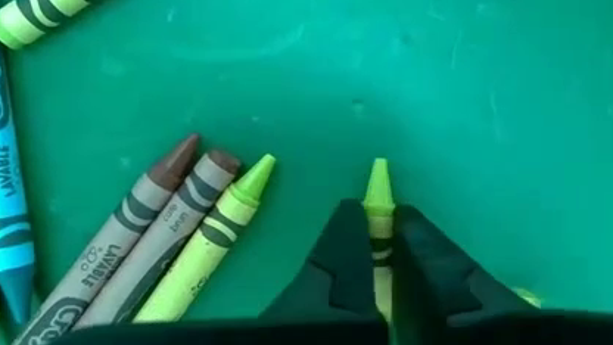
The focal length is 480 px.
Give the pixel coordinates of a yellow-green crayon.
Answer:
[376, 198]

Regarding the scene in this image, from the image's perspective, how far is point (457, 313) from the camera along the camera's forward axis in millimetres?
64

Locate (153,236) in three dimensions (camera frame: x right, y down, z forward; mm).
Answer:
(-39, 16, 125)

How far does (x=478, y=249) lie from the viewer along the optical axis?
5.13 inches

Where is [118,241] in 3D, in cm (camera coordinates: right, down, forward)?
(-4.7, 1.7, 12.4)

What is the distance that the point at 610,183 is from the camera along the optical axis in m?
0.127

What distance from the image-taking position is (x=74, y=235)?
132 mm

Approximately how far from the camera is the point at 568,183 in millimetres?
128

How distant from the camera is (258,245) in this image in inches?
5.12

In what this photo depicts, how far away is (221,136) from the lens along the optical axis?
0.419 ft

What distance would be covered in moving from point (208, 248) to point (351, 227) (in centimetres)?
4.9

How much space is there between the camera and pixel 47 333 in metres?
0.125
